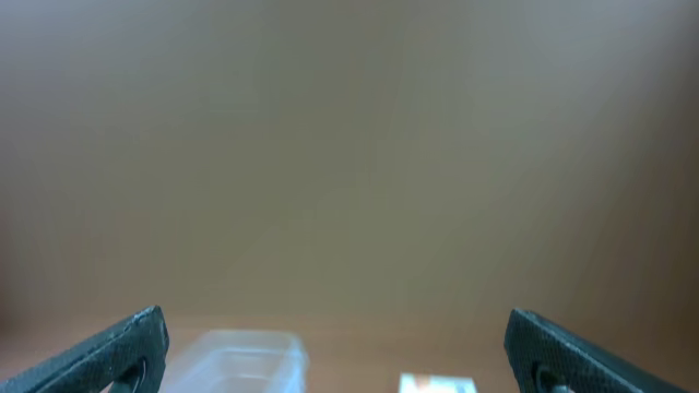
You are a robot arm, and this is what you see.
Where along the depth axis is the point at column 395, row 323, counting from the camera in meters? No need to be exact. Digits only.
0.63

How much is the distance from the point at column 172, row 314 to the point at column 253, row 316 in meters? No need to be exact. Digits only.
0.18

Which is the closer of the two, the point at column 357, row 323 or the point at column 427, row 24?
point at column 427, row 24

